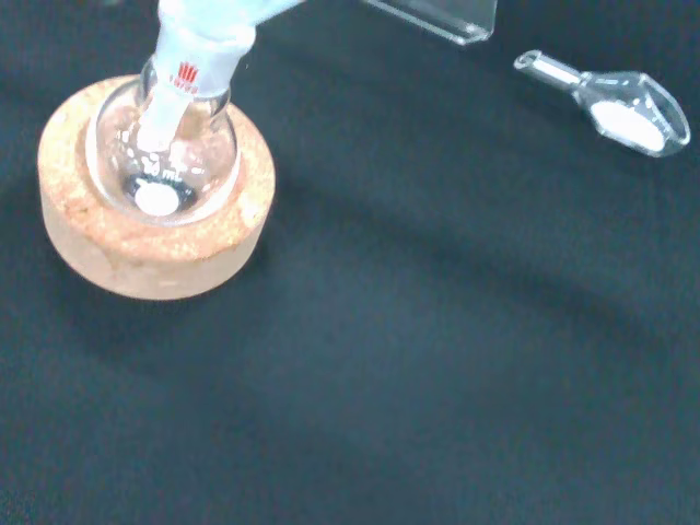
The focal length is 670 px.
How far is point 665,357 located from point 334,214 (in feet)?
0.545

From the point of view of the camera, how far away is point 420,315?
274mm

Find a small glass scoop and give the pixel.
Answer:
(621, 105)

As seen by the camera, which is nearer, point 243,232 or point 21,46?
point 243,232

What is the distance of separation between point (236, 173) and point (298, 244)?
0.157ft

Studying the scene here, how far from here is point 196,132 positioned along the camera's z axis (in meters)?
0.212

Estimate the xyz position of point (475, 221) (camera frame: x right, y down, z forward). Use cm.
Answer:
(5.7, -2.0, 31.0)

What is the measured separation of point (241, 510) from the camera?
214mm

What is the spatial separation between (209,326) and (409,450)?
0.279 feet

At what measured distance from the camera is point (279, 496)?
0.722 ft

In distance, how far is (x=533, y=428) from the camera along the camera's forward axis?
0.873 ft

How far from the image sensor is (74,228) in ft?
0.691

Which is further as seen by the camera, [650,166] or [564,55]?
[564,55]

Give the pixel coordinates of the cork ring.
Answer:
[143,269]

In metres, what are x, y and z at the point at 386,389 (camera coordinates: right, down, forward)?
(0.013, 0.048, 0.252)

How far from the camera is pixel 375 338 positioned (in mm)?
261

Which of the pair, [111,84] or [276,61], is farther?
[276,61]

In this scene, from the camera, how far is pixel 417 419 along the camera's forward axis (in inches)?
9.86

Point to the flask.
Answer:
(164, 164)

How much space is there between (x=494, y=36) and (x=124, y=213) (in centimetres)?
25.7
